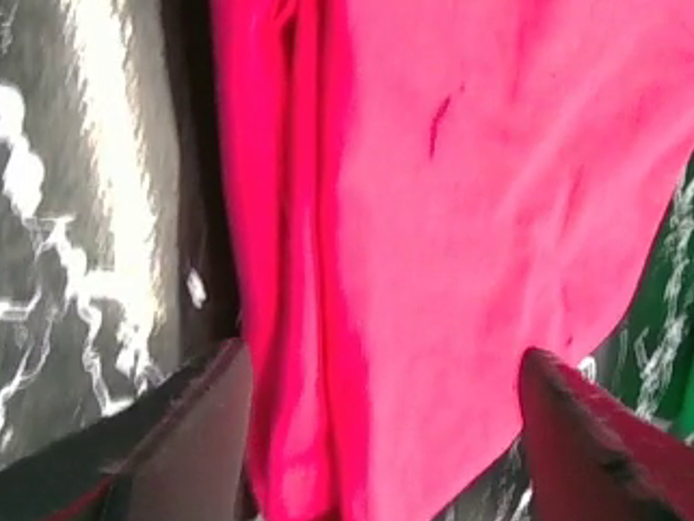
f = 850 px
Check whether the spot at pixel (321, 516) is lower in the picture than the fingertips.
yes
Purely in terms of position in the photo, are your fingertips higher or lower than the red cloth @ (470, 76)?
lower
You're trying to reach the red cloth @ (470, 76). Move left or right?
right
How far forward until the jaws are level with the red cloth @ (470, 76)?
13.2 centimeters
